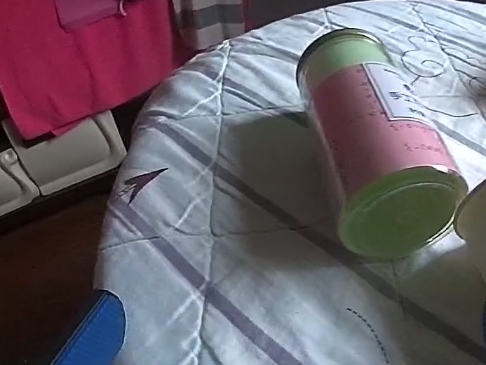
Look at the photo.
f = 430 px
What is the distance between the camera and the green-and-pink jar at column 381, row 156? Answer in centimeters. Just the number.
18.9
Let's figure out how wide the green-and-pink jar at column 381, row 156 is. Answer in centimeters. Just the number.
5.9
